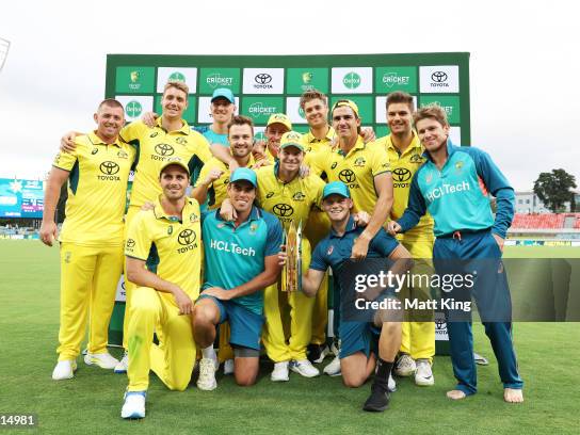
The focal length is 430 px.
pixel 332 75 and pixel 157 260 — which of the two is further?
pixel 332 75

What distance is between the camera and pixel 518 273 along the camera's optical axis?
10.3 m

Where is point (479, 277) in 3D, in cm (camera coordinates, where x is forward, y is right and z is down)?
(361, 157, 50)

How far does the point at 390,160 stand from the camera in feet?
15.0

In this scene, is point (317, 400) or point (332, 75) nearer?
point (317, 400)

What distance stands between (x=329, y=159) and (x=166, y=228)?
1831 millimetres

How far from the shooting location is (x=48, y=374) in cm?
403

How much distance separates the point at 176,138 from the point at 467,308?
10.8 feet

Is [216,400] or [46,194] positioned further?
[46,194]

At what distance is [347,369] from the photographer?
394cm

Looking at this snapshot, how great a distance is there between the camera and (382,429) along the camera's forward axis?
2.98m

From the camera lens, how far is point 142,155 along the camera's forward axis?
4555 mm

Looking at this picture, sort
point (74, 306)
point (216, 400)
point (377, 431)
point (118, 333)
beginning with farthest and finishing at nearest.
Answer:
point (118, 333), point (74, 306), point (216, 400), point (377, 431)

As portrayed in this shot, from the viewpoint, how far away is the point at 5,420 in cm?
296

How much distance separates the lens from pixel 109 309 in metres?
4.42

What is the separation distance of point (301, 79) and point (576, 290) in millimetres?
7407

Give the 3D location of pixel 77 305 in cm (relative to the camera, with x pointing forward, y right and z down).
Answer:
(417, -207, 85)

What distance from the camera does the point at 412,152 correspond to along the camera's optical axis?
14.8ft

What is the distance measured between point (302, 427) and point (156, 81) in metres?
4.85

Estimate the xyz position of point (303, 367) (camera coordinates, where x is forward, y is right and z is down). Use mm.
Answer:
(4198, 128, 1451)

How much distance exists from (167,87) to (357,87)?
8.83ft

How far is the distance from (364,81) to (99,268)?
4075 millimetres

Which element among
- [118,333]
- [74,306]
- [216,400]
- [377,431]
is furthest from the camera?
[118,333]
